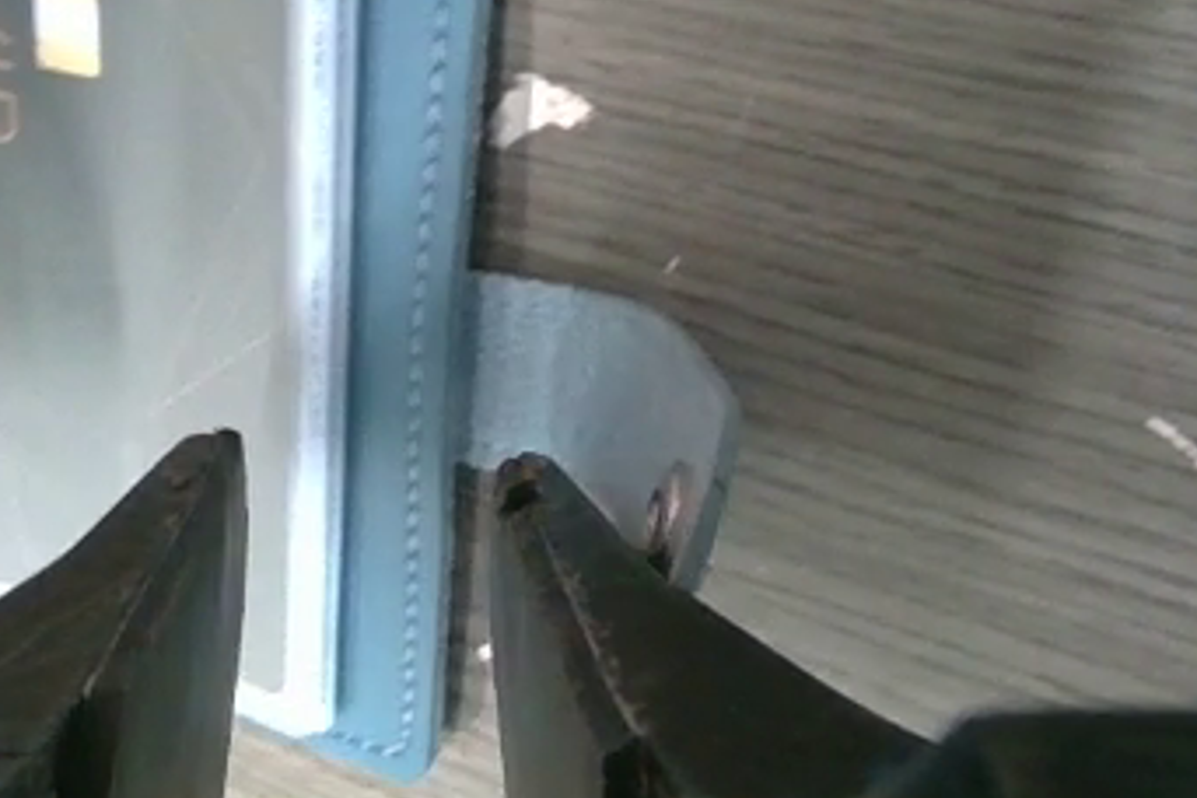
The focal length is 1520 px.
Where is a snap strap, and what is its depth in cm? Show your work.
Pixel: (589, 390)
Edges: (473, 337), (727, 479)
Span in pixels = sqrt((727 - 473)**2 + (479 - 337)**2) = 291 px
Actual span ~ 2.9 cm
Distance from the camera = focal length * actual span / span in pixels = 1520 * 2.9 / 291 = 15.1 cm
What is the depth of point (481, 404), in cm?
15.8
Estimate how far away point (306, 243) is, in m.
0.152
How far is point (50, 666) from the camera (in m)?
0.089
